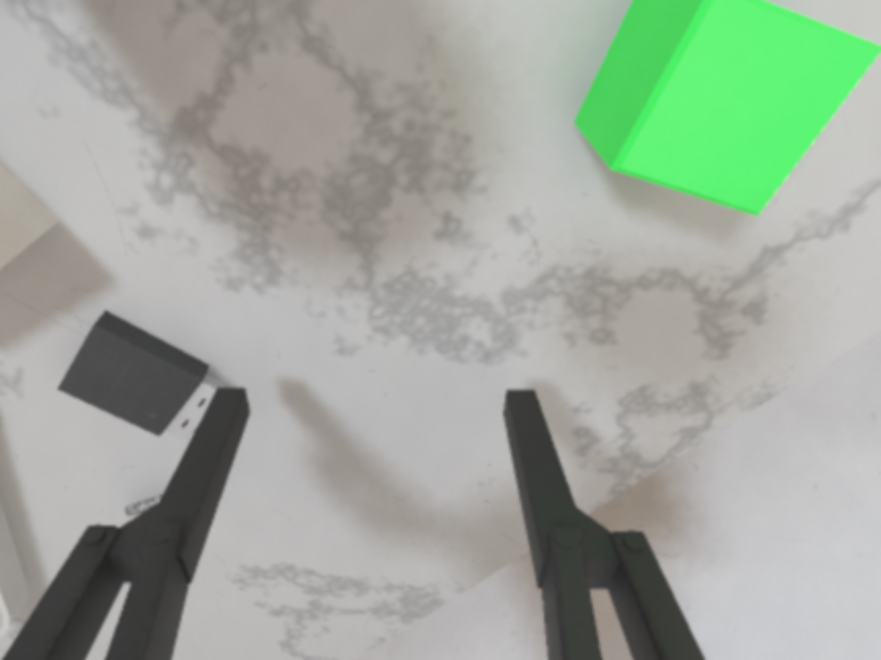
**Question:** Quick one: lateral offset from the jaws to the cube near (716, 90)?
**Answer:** right: 6.8cm

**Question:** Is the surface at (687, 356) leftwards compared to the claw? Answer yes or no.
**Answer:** no

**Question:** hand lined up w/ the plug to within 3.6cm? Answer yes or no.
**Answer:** no

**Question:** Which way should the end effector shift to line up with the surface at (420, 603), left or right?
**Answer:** right

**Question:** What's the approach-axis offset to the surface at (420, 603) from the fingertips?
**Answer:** 2.9cm

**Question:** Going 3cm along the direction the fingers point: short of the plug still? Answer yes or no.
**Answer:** no

